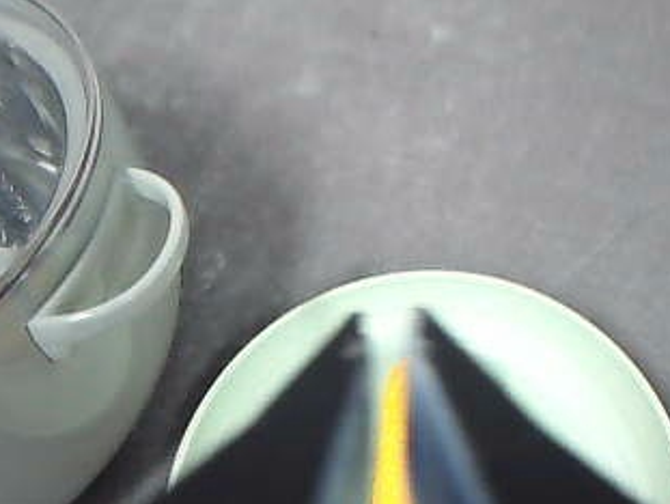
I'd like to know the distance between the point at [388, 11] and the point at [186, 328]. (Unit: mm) 244 millimeters
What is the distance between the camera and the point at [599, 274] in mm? 457 millimeters
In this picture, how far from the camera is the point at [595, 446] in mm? 402 millimeters
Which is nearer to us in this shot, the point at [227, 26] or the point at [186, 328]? the point at [186, 328]
